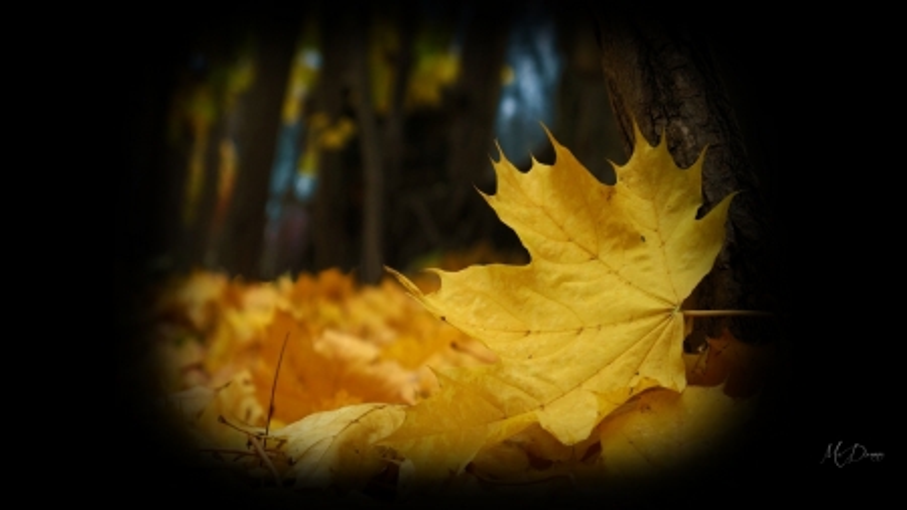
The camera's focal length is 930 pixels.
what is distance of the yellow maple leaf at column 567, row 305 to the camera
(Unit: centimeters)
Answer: approximately 35.9 centimeters
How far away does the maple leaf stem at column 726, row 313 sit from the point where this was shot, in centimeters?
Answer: approximately 35.1 centimeters
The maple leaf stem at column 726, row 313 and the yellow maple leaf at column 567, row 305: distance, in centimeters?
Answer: approximately 6.0 centimeters
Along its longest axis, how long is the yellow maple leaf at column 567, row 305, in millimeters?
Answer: approximately 162 millimeters
